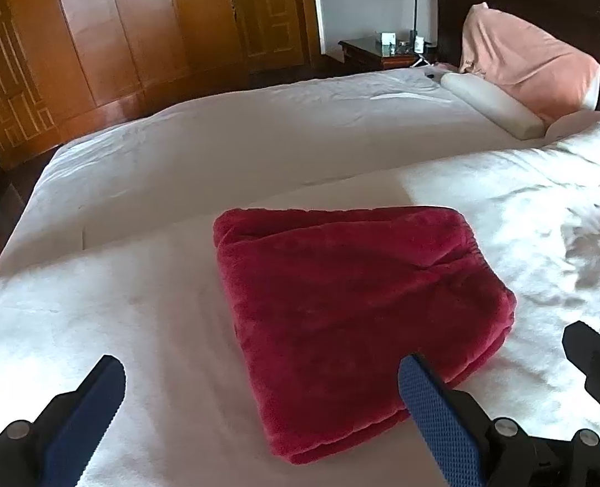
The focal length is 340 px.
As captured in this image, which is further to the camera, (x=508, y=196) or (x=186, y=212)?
(x=186, y=212)

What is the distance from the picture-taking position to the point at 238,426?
1.103 feet

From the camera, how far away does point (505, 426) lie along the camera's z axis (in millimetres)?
68

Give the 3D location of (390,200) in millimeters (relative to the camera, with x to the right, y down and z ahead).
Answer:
(147, -70, 540)

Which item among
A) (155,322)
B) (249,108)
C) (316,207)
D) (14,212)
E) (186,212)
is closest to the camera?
(155,322)

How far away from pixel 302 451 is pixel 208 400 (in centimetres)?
13.9

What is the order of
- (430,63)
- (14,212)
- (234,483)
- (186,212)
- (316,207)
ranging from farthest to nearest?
1. (14,212)
2. (430,63)
3. (186,212)
4. (316,207)
5. (234,483)

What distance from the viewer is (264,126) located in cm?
110.7

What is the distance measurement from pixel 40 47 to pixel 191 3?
3.980 feet

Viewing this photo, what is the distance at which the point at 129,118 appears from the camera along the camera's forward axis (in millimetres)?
2410

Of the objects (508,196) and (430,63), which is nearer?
(508,196)

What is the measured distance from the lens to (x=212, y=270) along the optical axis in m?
0.468

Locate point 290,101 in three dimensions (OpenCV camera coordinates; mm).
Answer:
(-27, -559, 1270)

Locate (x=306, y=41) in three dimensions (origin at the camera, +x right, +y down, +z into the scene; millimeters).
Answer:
(117, -2056, 3068)

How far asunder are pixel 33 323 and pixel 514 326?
2.294 ft

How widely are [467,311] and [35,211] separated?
1.209 m

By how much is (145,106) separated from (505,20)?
250.1 cm

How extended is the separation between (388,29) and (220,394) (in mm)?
2453

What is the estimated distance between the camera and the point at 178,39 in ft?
6.891

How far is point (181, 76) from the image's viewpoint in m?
2.315

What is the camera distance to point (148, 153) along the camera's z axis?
41.37 inches

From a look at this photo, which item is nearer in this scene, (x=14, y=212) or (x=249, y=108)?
(x=249, y=108)

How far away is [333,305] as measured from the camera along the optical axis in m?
0.340
